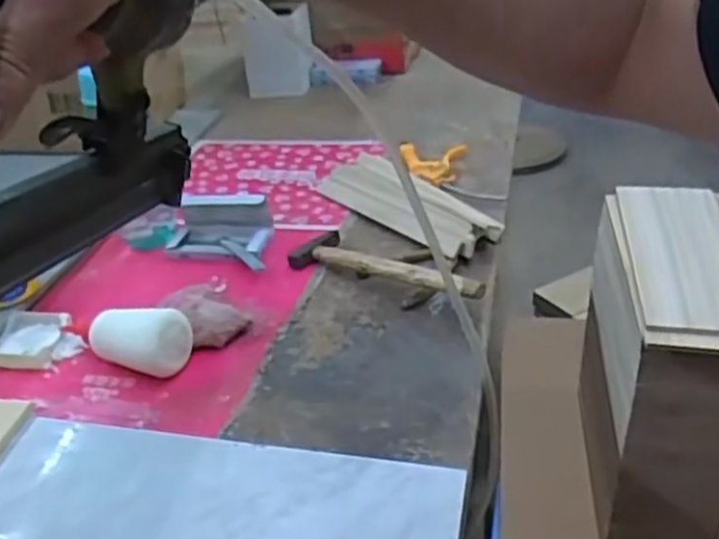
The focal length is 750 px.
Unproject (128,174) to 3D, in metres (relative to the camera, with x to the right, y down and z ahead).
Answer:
(-0.106, -0.044, 0.340)

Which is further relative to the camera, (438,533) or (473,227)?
(473,227)

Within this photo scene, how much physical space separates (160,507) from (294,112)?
3.151ft

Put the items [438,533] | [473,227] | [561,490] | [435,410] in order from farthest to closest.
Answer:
[561,490], [473,227], [435,410], [438,533]

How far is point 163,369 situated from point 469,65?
481mm

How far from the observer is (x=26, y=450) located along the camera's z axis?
0.619 meters

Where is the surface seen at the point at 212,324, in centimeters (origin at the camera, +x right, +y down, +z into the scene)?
(-14.9, 5.5, 75.2)

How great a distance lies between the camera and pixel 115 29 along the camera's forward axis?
290mm

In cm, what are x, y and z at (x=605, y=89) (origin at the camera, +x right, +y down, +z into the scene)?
(10.5, -7.7, 33.1)

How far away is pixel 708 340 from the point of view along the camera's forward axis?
0.646 metres

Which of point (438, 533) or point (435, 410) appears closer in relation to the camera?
point (438, 533)

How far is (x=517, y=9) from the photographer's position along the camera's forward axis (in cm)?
30.1

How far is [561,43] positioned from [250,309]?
1.776 feet

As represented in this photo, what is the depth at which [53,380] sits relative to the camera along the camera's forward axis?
0.742 meters

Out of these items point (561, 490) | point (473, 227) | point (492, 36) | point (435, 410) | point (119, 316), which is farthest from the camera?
point (561, 490)

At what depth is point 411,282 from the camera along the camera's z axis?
30.84 inches

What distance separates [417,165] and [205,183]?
316mm

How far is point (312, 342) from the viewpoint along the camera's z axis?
752mm

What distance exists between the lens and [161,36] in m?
0.305

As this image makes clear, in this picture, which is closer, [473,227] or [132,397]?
[132,397]

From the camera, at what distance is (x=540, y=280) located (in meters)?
2.328

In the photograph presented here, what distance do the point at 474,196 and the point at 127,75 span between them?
707 mm

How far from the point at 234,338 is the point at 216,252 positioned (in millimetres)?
198
